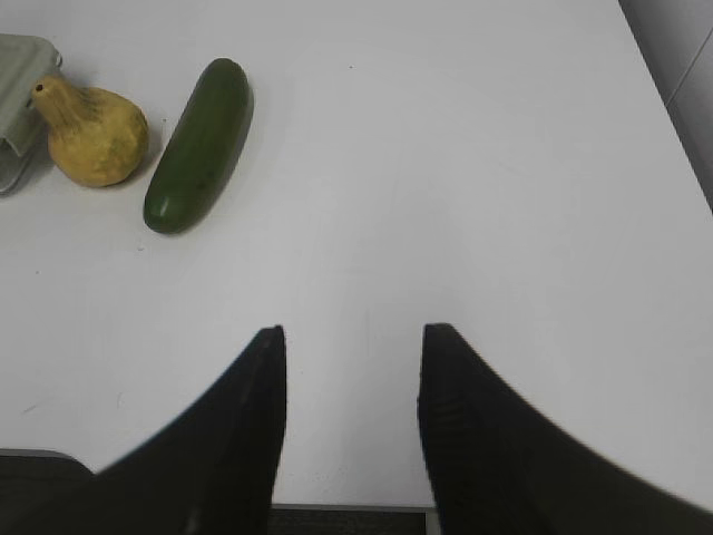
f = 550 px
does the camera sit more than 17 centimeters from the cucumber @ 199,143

Yep

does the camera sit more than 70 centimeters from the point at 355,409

Nope

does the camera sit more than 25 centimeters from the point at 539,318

Yep

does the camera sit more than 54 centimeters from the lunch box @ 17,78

Nope

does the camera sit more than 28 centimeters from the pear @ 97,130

Yep

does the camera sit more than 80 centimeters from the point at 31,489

Nope

